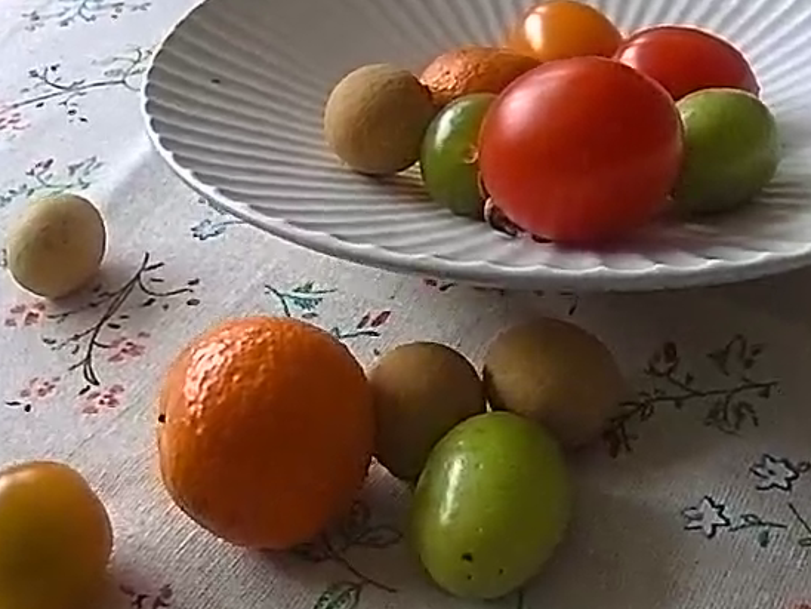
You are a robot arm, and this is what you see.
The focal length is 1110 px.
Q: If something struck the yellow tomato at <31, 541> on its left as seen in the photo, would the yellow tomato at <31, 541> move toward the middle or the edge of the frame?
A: the middle
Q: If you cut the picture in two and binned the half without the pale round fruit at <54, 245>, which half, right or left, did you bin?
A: right
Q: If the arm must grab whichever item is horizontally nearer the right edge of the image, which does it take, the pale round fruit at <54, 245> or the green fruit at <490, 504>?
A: the green fruit
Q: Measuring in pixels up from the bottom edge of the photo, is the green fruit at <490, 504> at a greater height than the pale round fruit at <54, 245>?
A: no
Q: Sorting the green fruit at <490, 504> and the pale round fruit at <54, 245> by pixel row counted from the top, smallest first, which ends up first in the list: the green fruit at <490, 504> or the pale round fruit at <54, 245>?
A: the pale round fruit
